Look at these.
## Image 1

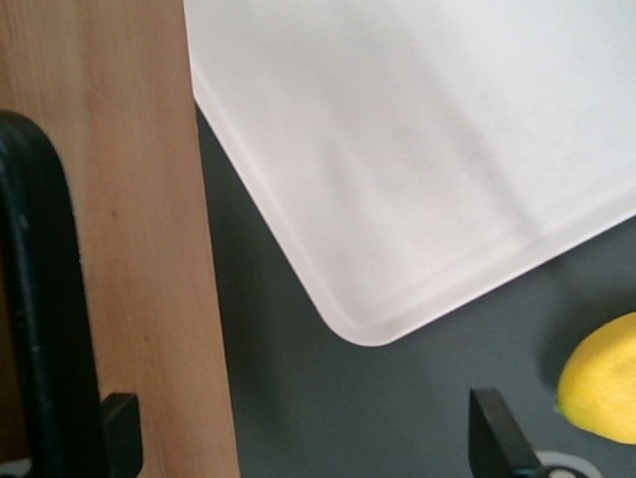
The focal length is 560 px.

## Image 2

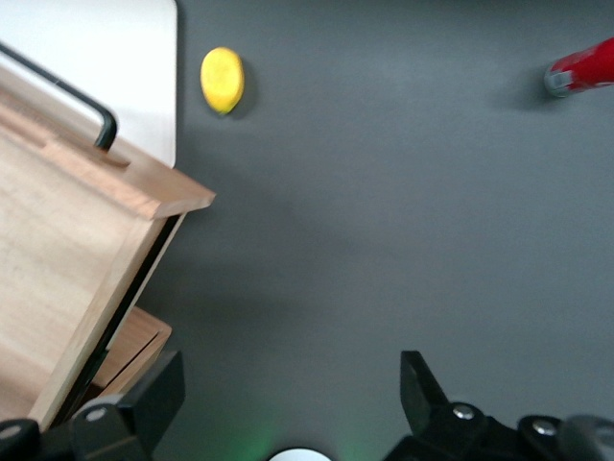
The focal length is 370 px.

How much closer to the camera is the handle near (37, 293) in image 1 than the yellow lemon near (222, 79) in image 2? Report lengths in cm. 39.9cm
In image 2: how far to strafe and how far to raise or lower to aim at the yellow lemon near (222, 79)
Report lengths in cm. Left by 11.3cm / up by 21.2cm
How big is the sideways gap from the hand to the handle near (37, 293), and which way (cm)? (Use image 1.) Left by 4.2cm
